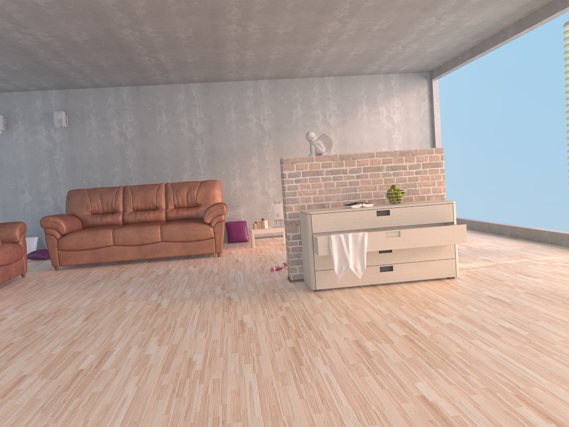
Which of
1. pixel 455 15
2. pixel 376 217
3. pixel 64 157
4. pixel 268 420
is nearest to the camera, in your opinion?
pixel 268 420

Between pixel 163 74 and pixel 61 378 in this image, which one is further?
pixel 163 74

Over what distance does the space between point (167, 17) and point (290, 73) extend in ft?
9.84

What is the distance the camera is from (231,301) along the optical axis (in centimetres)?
364

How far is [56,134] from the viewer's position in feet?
24.3

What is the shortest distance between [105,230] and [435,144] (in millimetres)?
5193

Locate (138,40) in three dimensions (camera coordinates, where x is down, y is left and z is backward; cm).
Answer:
(-185, 156, -528)

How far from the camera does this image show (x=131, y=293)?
4.18 metres

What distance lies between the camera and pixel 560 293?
10.6 feet

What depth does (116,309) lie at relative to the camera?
3.65 metres

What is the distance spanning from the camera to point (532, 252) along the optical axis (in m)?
4.85

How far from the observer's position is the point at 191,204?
21.8ft

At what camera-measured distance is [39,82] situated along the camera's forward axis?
6828 mm

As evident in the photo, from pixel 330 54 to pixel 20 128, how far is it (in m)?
4.70

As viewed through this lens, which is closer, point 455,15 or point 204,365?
point 204,365

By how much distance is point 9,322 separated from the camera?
3.48 metres

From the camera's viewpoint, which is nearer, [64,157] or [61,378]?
[61,378]

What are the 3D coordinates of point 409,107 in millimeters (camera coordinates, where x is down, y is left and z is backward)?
(-1719, -2016, -7962)

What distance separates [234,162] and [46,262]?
3.03 m

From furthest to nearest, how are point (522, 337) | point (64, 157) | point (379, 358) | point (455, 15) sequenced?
point (64, 157)
point (455, 15)
point (522, 337)
point (379, 358)

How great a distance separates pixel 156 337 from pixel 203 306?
690 mm

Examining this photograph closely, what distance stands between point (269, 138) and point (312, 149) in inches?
142

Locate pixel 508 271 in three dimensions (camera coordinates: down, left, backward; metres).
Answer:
(0.47, -1.83, -4.02)
